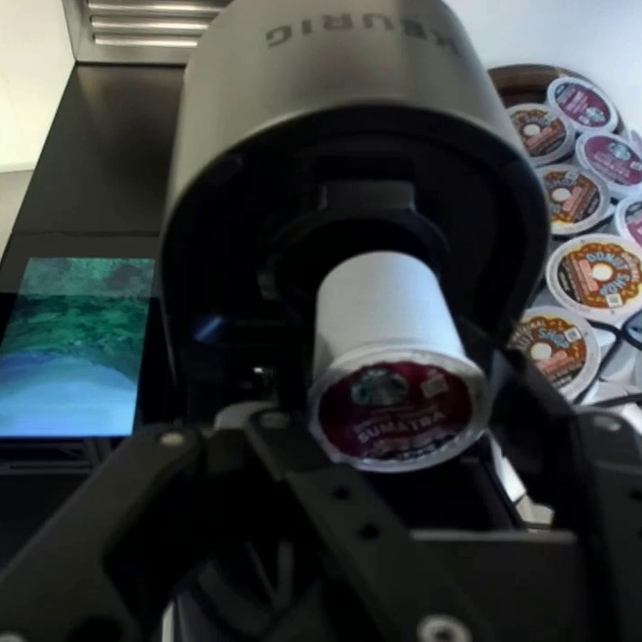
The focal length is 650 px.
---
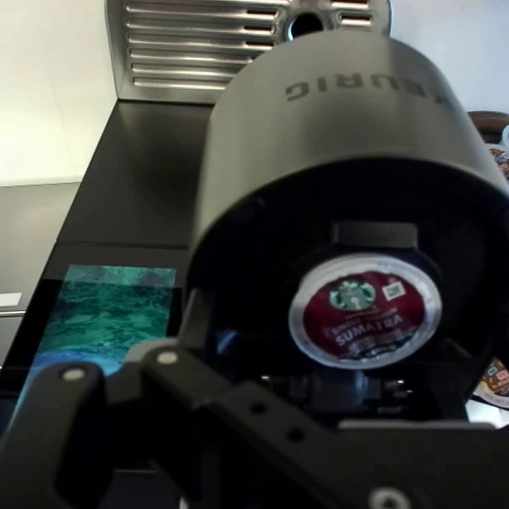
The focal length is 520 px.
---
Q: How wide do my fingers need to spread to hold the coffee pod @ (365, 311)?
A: Around 50 mm
